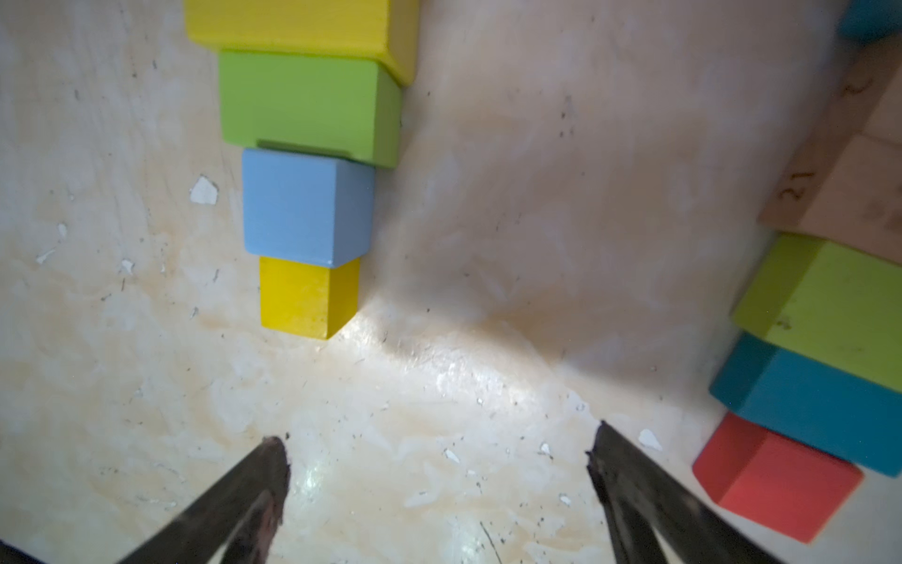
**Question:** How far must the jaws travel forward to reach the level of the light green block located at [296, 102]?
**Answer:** 1.6 inches

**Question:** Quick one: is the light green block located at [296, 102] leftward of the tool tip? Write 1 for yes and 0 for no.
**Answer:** 1

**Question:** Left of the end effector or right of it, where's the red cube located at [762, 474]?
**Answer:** Right

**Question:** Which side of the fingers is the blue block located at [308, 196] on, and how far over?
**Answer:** Left 1.6 inches

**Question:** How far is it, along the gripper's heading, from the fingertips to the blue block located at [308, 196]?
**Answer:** 1.1 inches

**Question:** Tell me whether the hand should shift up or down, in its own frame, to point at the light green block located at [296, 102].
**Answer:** Up

